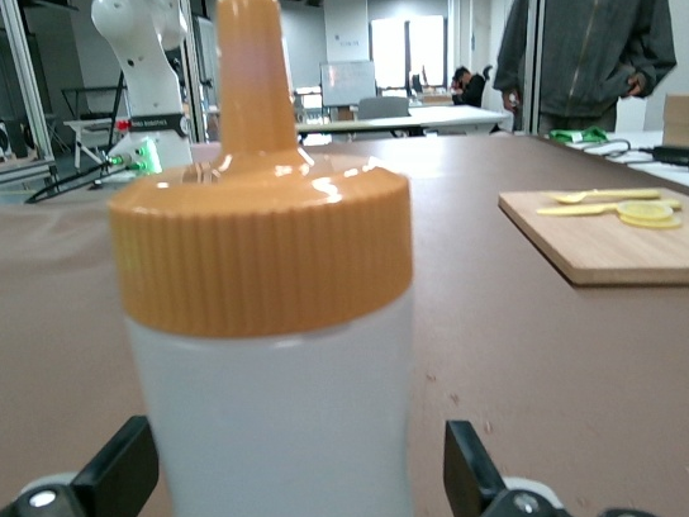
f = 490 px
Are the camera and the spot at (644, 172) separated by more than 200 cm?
nope
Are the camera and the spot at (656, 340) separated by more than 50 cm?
nope
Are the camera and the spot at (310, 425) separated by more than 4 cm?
yep
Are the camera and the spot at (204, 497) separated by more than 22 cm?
nope
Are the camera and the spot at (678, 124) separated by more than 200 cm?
nope
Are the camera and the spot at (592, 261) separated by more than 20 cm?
yep
